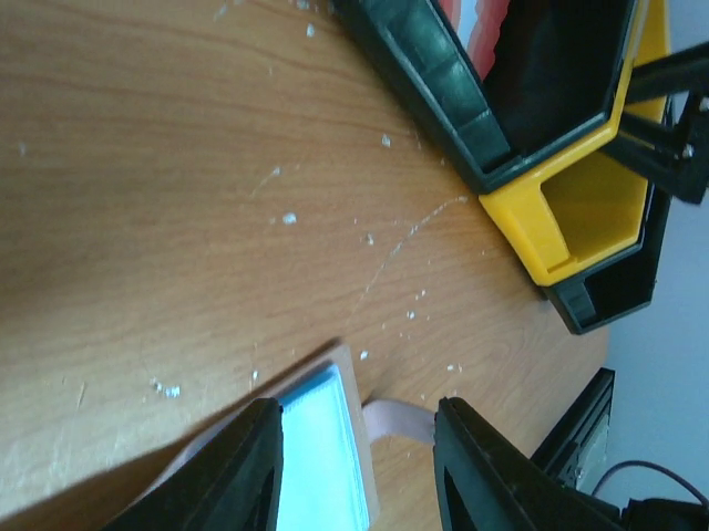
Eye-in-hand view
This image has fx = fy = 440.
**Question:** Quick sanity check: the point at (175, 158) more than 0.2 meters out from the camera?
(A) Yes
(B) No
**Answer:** B

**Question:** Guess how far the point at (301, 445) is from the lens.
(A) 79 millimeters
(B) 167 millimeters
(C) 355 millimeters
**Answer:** B

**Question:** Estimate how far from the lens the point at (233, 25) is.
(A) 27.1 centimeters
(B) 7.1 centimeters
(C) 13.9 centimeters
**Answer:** C

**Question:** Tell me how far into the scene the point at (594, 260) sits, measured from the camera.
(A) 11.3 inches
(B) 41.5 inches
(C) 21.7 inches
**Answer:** A

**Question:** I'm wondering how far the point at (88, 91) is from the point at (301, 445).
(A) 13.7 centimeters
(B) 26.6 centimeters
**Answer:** A

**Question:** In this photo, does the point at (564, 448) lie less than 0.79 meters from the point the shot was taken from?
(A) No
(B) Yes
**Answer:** B

